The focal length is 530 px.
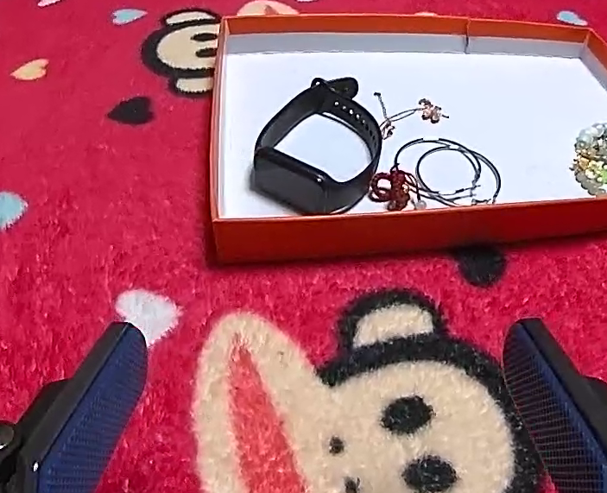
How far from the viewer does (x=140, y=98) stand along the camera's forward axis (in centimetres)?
33.8

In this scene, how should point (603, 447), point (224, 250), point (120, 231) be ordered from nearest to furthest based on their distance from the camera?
point (603, 447) → point (224, 250) → point (120, 231)

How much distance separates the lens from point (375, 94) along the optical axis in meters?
0.34

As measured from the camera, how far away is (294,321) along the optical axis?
0.760ft

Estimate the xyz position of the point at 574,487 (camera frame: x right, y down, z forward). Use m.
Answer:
(0.047, 0.044, 0.078)

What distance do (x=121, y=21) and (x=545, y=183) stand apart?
0.37 metres

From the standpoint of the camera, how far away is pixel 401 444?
0.20 meters

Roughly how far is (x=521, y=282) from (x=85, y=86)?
316 mm

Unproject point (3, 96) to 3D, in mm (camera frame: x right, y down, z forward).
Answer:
(-231, -107, 346)

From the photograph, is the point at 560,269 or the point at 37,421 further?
the point at 560,269

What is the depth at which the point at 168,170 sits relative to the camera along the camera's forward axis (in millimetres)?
293

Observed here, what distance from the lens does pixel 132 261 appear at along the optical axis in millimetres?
251

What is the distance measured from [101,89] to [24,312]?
0.614 feet

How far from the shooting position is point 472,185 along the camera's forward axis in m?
0.29

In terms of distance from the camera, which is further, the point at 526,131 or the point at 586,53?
the point at 586,53

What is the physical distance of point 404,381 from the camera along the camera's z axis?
0.696 feet

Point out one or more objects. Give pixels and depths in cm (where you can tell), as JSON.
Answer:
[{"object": "orange tray", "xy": [460, 218], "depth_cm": 23.9}, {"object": "black smart band", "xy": [313, 147]}, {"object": "red charm", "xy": [393, 190], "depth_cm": 27.8}, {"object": "red monkey-print blanket", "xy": [63, 255], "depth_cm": 25.2}]

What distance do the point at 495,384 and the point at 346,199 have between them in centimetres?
11.5
